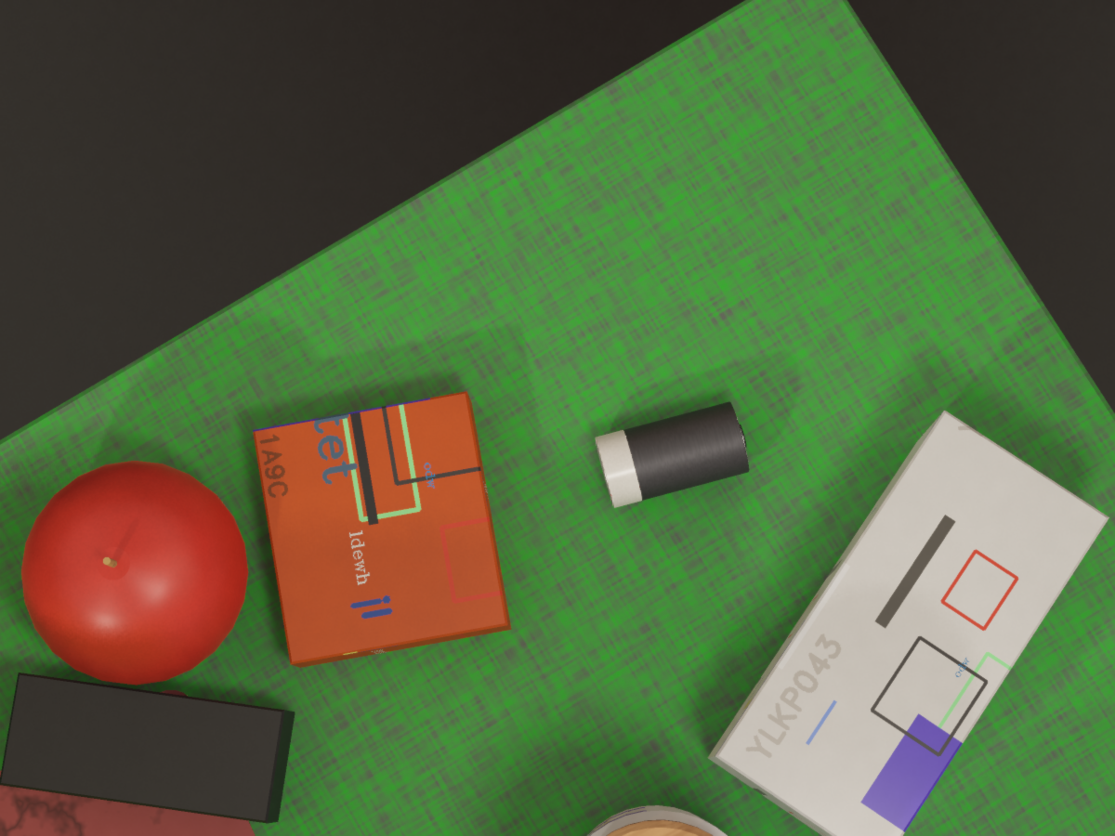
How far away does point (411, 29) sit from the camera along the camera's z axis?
1.759 meters

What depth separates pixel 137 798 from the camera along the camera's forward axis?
0.822 meters

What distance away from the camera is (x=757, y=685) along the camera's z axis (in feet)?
2.680

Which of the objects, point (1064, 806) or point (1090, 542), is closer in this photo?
point (1090, 542)

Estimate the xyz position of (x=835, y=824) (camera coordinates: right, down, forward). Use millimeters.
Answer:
(89, 130, 764)

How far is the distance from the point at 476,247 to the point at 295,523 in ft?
0.405

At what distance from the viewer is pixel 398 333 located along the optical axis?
0.872 meters

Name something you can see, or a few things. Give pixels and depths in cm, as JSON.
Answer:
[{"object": "battery", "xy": [673, 454], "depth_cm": 83.6}]

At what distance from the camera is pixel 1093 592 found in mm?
850

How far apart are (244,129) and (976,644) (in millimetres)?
1084

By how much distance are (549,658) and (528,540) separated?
0.141 ft

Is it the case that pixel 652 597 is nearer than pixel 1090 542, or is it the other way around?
pixel 1090 542

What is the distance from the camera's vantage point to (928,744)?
76.7 centimetres

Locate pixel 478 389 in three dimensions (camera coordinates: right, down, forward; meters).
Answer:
(-0.028, -0.010, 0.868)

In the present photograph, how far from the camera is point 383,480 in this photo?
2.745ft

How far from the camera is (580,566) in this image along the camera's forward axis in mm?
857

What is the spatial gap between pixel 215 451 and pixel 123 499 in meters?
0.073
